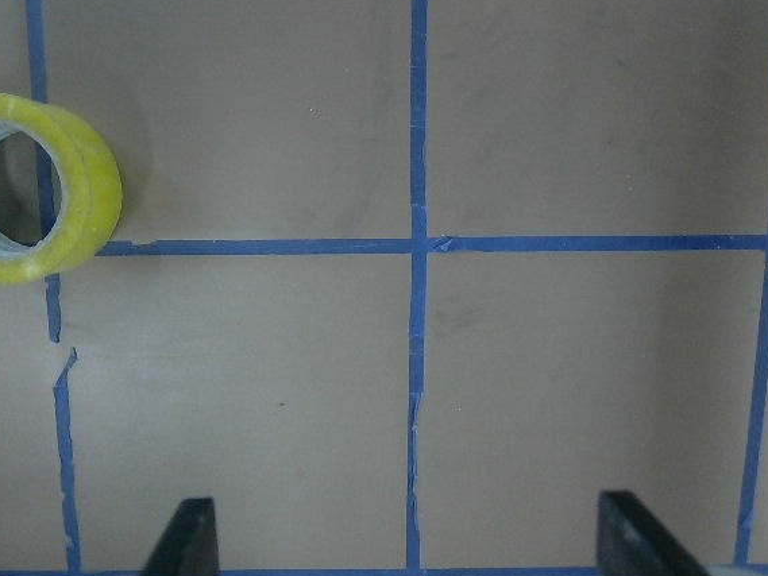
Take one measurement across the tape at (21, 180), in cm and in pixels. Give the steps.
Physical size ≈ 10.5 cm
Edges: (21, 99), (21, 282)
Size in pixels = 282 - 99 = 183 px
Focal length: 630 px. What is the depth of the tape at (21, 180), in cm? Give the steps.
Distance from the camera = focal length · physical size / size in pixels = 630 · 10.5 / 183 = 36.1 cm
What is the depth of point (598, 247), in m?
0.42
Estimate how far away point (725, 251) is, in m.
0.42
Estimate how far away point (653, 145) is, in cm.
40.7
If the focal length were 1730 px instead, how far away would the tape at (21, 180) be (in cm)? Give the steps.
Distance from the camera = focal length · physical size / size in pixels = 1730 · 10.5 / 183 = 99.3 cm
